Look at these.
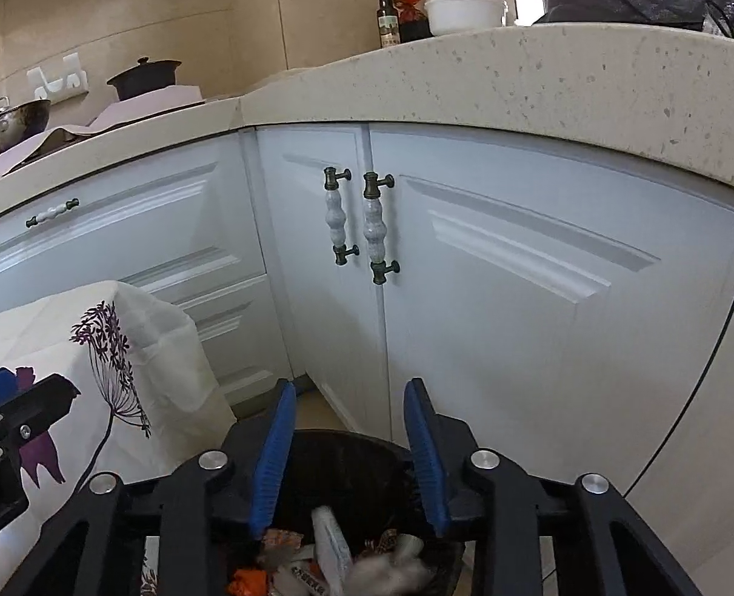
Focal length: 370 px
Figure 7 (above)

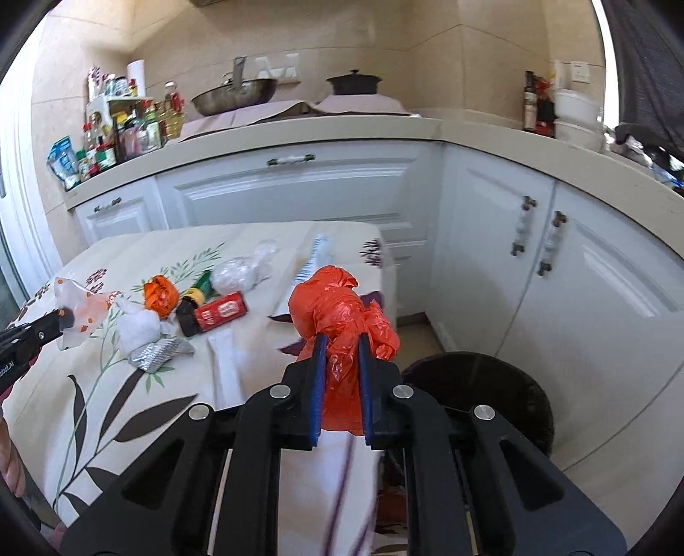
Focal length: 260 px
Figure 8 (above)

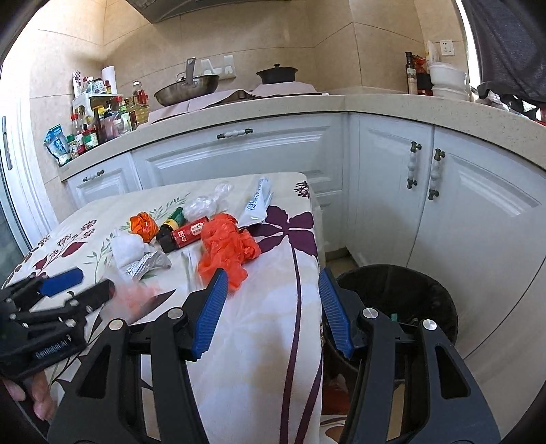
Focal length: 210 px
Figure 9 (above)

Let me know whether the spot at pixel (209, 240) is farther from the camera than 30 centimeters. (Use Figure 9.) No
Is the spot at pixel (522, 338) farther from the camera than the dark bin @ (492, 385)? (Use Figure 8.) Yes
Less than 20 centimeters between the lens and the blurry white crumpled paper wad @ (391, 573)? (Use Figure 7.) No
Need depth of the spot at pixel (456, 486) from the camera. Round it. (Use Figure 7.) 7 centimeters
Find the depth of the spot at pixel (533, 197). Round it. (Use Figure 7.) 22 centimeters
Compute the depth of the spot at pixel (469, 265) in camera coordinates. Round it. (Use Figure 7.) 30 centimeters
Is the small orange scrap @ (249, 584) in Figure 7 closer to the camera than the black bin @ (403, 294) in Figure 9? Yes
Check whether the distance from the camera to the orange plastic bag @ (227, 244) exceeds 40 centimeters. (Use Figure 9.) No
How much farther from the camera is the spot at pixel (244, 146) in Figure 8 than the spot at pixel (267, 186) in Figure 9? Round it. 24 centimeters
